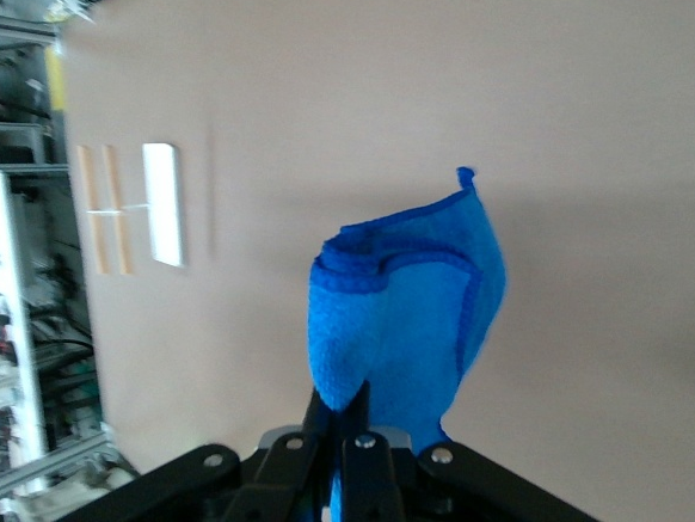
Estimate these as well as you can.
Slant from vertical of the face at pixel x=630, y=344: 90°
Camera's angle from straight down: 46°
